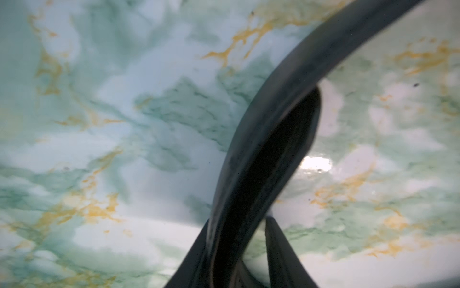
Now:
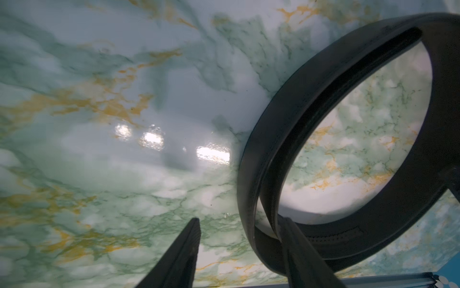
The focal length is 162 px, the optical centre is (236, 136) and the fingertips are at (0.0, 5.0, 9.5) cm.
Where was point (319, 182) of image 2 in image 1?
[380, 247]
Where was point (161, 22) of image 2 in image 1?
[92, 129]
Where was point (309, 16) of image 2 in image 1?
[259, 40]
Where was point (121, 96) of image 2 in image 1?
[94, 200]
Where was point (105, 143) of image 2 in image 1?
[102, 237]
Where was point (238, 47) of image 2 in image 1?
[176, 121]
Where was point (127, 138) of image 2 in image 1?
[116, 231]
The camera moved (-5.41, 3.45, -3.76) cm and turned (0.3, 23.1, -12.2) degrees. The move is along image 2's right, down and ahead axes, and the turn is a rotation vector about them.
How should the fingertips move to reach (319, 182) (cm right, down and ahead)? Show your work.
Same point in image 1: (380, 247)
Lens distortion: small
Corrected for the turn = (380, 247) rotated by (-0.3, -23.1, 12.2) degrees = (271, 243)
Parallax in y = 243 - 182 = 61 px
Pixels from centre = 243 - 136 = 107 px
Depth = (focal length × move down - pixels from centre × move ahead) / parallax = (162 × 3.45 - 107 × (-3.76)) / 61 = (558.9 - (-402.32)) / 61 = 961.22 / 61 = 15.8 cm
Right of the camera ≈ 8.1 cm
Down from the camera ≈ 4.2 cm
From the fingertips = (right, down, depth) - fingertips = (8.1, 4.2, 15.8) - (0.0, 5.0, 9.5) = (8.1, -0.8, 6.3) cm
If I closed now, would that point be between the fingertips? no
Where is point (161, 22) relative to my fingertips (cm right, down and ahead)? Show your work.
Same point in image 1: (92, 129)
Lens distortion: small
Corrected for the turn = (92, 129) rotated by (-0.3, -23.1, 12.2) degrees = (-95, 62)
Parallax in x = -95 - 161 = -256 px
Pixels from centre = -95 - 236 = -331 px
Depth = (focal length × move right - pixels from centre × move ahead) / parallax = (162 × (-5.41) - (-331) × (-3.76)) / (-256) = (-876.42 - 1244.56) / (-256) = -2120.98 / (-256) = 8.3 cm
Right of the camera ≈ -3.9 cm
Down from the camera ≈ -5.5 cm
From the fingertips = (right, down, depth) - fingertips = (-3.9, -5.5, 8.3) - (0.0, 5.0, 9.5) = (-3.9, -10.5, -1.2) cm
If I closed now, would that point be between the fingertips? no
